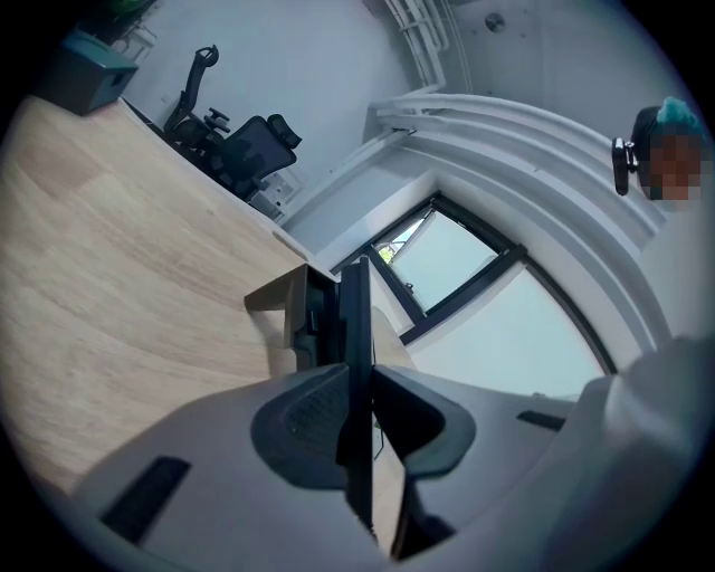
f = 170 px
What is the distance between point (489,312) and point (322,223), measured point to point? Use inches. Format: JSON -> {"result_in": 61.1}
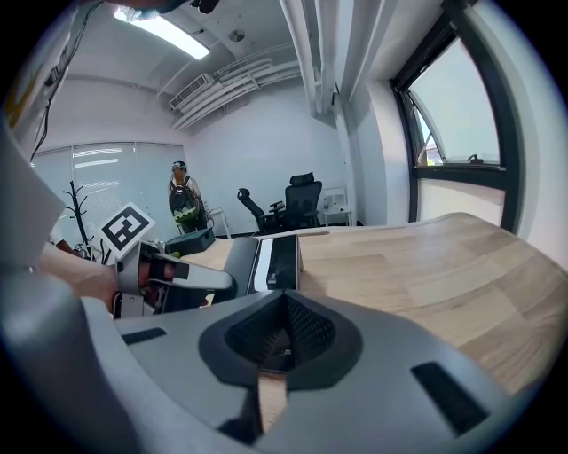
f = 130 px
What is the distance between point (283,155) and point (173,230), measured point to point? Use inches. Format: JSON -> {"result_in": 99.3}
